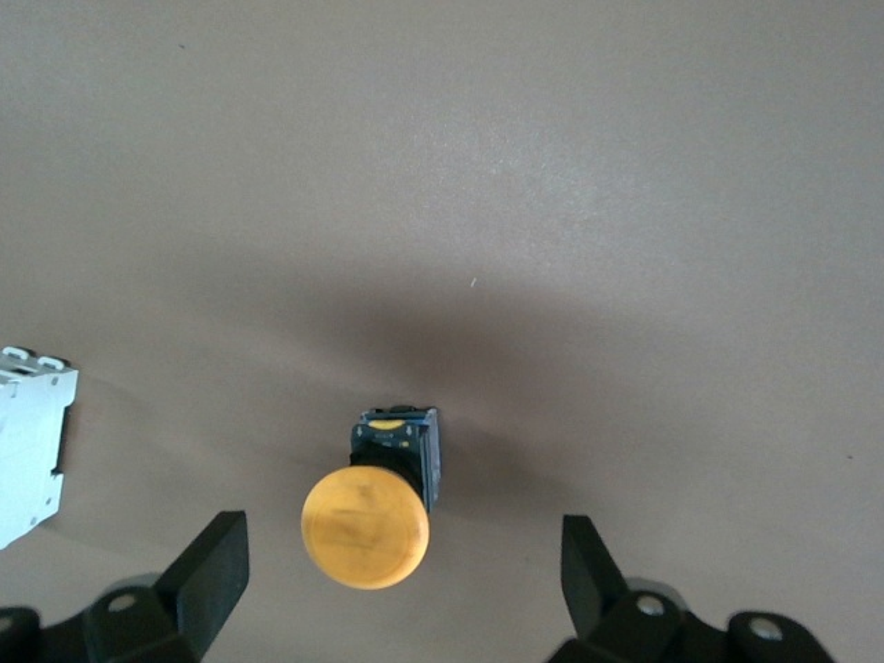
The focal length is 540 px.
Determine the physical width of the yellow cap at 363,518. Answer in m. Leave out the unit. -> 0.037
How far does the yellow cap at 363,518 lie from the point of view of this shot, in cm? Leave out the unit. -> 15.2
